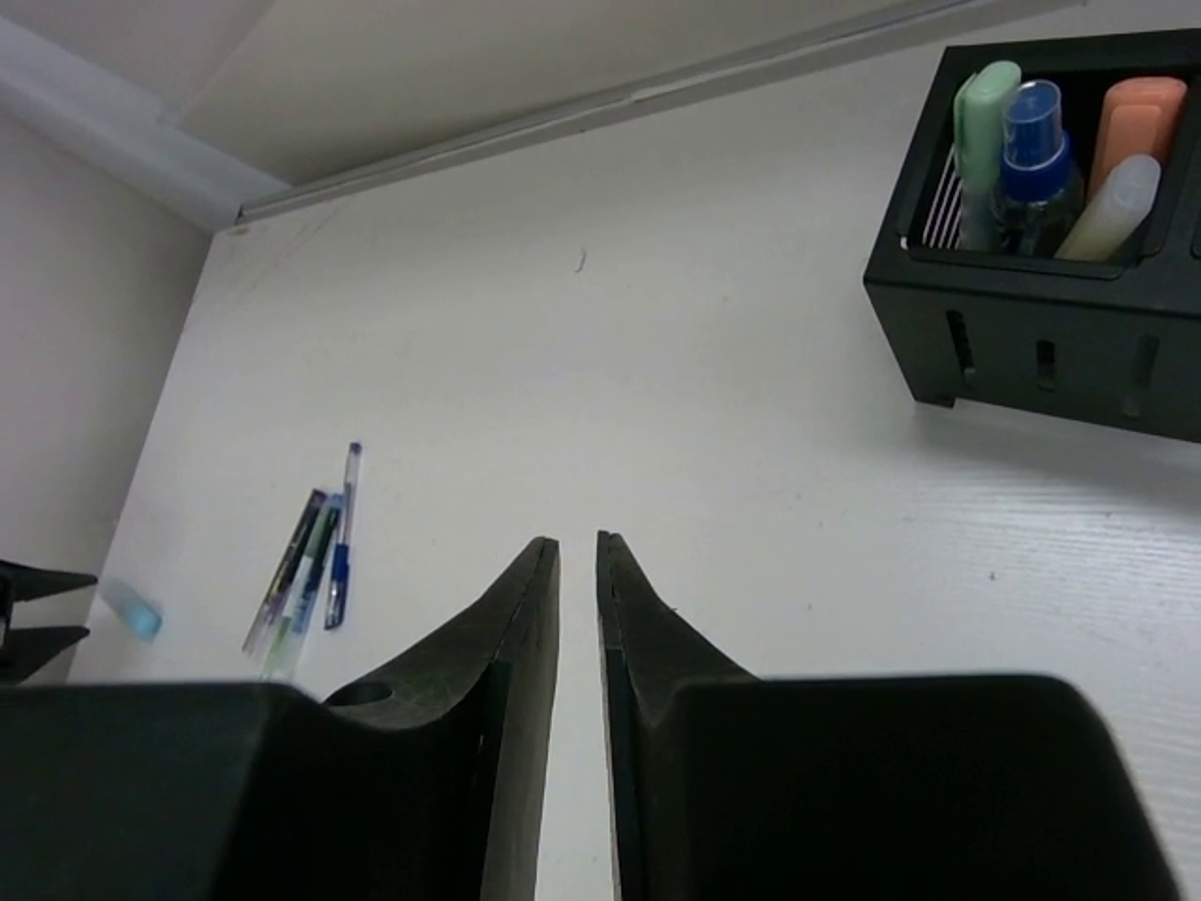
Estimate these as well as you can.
Input: Fingers open to 9 mm. Is the blue cap seen at [1036, 158] narrow enough for them? True or false?
Output: false
Input: The black organiser box seen at [1094, 342] needs to end up where the blue cap seen at [1036, 158] is; how far left/right, up/down and forward/back should it go by the camera's axes? Report lengths in millimeters.
Output: left by 21 mm, up by 64 mm, back by 2 mm
Input: is the blue cap seen at [1036, 158] left or right of the blue pen seen at [340, 573] in this picture?
Output: right
Input: When the blue pen seen at [340, 573] is moved over to the blue cap seen at [1036, 158], does it end up farther from the camera or closer to it?
Output: closer
Input: For the blue pen seen at [340, 573] to reach the blue cap seen at [1036, 158], which vertical direction in the image does it need to move?
Output: up
